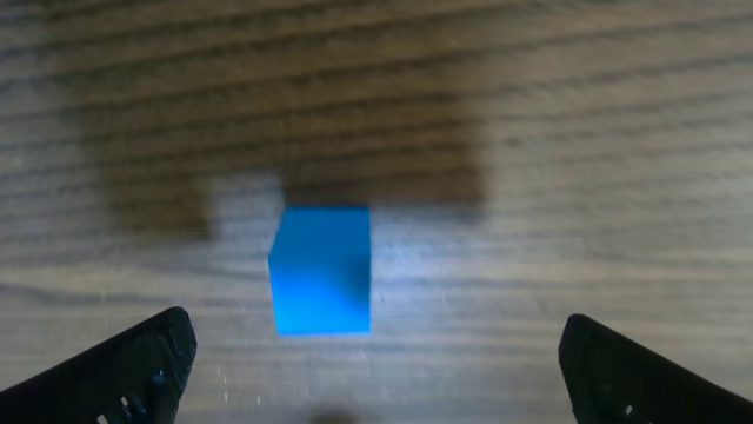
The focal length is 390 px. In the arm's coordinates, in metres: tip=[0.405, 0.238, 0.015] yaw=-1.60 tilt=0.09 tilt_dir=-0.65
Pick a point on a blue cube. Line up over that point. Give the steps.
Blue cube: pixel (322, 271)
Going straight down, the gripper lands at: (375, 317)
Error right in the picture ≈ -0.014 m
Error up in the picture ≈ 0.015 m
Picture right, in the arm's axes = (cos(yaw), sin(yaw)) = (cos(-1.60), sin(-1.60)) = (-0.029, -1.000)
Picture up, in the arm's axes = (-sin(yaw), cos(yaw)) = (1.000, -0.029)
Move = error right × picture right + error up × picture up = -0.014 × (-0.029, -1.000) + 0.015 × (1.000, -0.029) = (0.015, 0.014) m
Target = tip + move = (0.405, 0.238) + (0.015, 0.014) = (0.420, 0.252) m
Distance to move = √(0.015² + 0.014²) = 0.021 m
Lined up already (within 0.02 m)? 0.021 ≥ 0.02, so no
